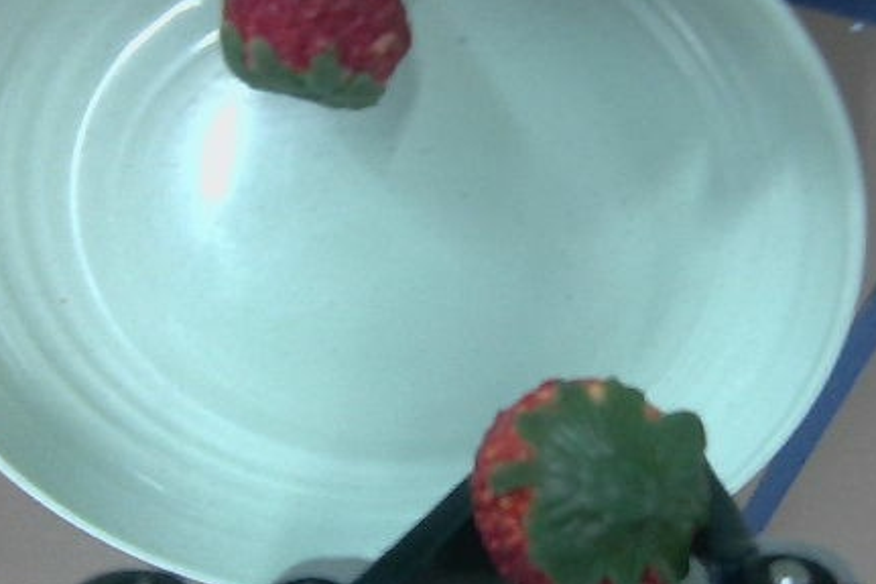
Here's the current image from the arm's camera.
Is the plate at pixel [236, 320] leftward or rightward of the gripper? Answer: left
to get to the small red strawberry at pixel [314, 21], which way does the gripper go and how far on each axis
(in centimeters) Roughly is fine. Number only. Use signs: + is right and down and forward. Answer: [-4, -8, +1]
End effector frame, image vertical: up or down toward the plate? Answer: up
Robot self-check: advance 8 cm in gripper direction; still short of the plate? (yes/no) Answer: No.
